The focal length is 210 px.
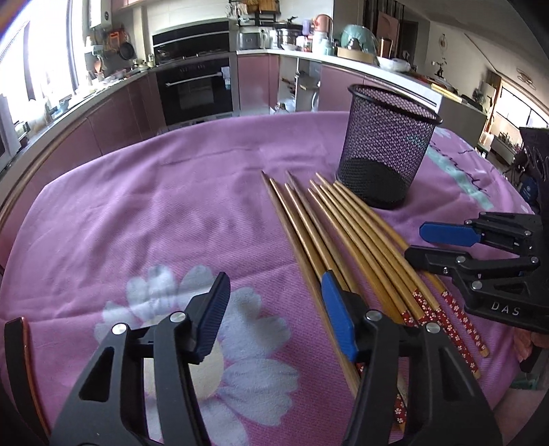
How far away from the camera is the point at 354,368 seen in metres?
0.09

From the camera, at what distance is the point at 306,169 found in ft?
0.69

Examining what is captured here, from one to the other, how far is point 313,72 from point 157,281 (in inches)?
62.30

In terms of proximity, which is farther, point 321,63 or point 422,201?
point 321,63

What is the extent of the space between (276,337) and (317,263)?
55 millimetres

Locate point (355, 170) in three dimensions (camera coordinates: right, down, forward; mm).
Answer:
(70, -45, 174)

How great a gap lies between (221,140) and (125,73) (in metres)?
2.13

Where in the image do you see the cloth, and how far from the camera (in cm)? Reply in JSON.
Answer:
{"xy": [154, 205], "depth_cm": 17.3}

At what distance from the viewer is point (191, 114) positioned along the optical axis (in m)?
1.90

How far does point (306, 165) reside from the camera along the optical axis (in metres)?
0.22

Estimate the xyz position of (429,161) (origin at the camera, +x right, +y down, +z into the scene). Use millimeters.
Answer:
(231, -90, 248)

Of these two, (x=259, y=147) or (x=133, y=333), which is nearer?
(x=133, y=333)

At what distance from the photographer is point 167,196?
0.18 metres

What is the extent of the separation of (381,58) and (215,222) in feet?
3.78

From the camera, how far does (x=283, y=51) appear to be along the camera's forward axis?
134.9 centimetres

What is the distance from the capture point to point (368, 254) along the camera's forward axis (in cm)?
14.0

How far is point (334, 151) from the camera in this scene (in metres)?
0.24

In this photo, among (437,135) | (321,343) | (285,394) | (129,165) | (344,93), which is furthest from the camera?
(344,93)
